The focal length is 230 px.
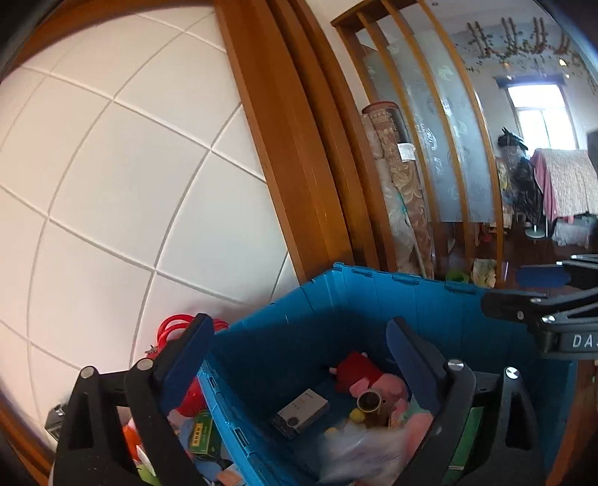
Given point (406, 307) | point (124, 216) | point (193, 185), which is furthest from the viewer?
point (193, 185)

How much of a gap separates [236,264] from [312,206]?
0.992ft

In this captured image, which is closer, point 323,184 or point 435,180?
point 323,184

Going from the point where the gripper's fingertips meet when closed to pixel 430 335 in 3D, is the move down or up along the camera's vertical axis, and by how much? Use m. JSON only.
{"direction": "down", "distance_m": 0.121}

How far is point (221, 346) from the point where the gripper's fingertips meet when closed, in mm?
366

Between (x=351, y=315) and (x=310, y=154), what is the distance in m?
0.46

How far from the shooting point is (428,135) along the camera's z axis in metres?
0.93

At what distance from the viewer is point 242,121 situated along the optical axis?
2.238 feet

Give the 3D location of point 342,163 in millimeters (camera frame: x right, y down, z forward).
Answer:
(148, -294, 706)

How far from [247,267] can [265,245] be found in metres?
0.10

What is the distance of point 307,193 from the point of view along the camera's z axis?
0.68m

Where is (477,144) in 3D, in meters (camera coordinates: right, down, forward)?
(0.866, -0.521, 0.757)

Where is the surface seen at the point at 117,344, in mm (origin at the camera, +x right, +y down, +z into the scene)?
(-543, 276, 498)

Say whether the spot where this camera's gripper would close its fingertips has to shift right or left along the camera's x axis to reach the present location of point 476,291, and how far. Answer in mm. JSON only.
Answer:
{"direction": "right", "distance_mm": 278}

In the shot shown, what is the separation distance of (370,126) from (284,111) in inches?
20.62

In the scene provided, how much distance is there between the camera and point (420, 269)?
1064 millimetres

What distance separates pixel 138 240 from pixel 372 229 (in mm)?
804

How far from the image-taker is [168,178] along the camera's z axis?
57.3 cm

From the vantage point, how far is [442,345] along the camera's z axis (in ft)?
1.12

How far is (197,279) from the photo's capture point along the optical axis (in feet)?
2.13

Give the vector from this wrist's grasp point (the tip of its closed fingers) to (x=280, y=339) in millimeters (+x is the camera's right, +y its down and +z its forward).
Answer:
(-38, 159, 361)

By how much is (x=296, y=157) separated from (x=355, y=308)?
0.46 meters

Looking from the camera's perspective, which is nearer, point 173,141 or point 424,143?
point 173,141

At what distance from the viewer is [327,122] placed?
65.6 cm

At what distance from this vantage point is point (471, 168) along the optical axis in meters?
0.84

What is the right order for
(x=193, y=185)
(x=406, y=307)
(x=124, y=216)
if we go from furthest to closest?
(x=193, y=185) → (x=124, y=216) → (x=406, y=307)

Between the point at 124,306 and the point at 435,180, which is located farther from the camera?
the point at 435,180
